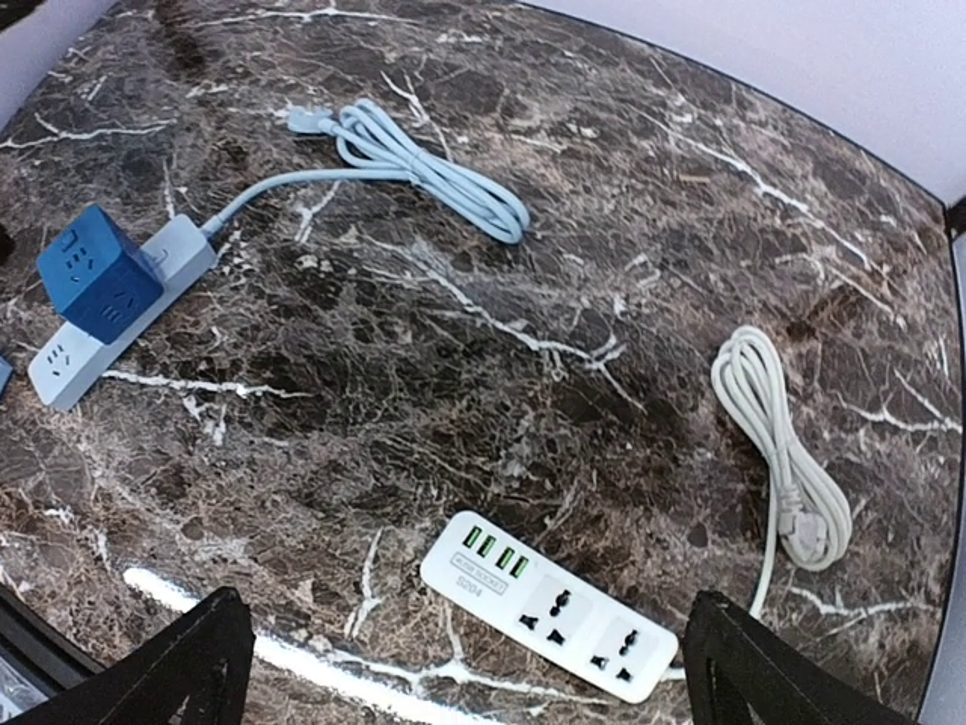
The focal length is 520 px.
If each object's y is its pixel distance from the top edge of the image, which is farther from zero, the blue cube socket at pixel (98, 278) or the white power strip at pixel (480, 567)? Format: JSON Answer: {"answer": "the white power strip"}
Suppose the image is rotated so its right edge becomes the top edge. Would the white power strip at pixel (480, 567) be below or above the blue cube socket at pixel (98, 278)? Format: JSON Answer: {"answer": "above"}
Should a gripper that must stay clear of the white power strip at pixel (480, 567) avoid moving left from the blue cube socket at pixel (98, 278), as seen by the camera? Format: JSON Answer: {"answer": "no"}
